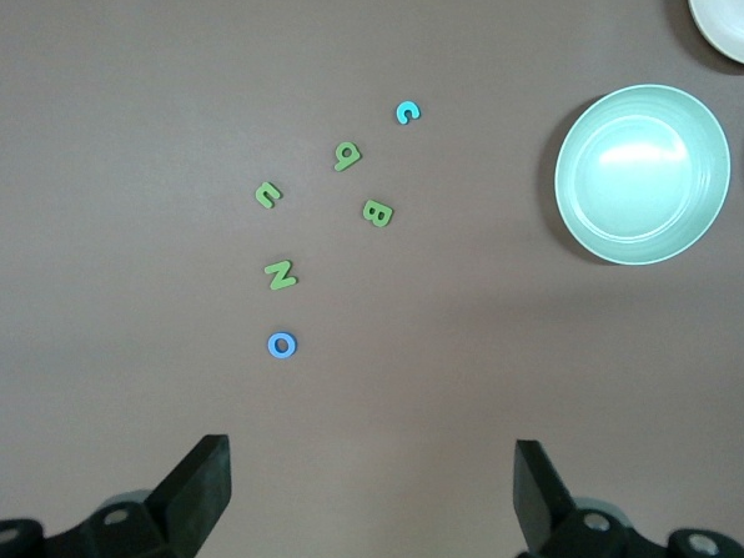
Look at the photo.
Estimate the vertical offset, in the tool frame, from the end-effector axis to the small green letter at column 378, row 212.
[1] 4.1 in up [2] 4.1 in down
[1]
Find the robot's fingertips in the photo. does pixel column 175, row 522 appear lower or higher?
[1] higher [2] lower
[2]
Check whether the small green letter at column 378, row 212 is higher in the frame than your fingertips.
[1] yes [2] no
[1]
